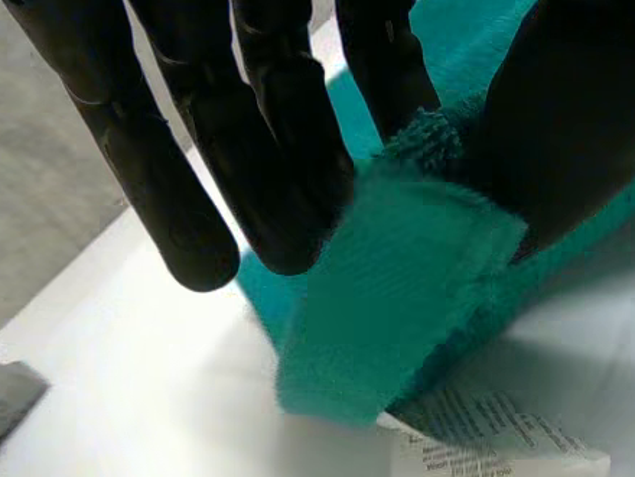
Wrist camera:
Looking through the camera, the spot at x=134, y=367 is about 26.9 cm away.
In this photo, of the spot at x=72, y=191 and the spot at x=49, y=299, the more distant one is the spot at x=72, y=191.
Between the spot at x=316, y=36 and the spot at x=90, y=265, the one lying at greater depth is the spot at x=316, y=36.
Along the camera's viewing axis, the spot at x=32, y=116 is 55.8 cm out.
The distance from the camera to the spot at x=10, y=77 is 54.9 cm.
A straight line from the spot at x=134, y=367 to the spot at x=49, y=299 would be 27.0 cm long.
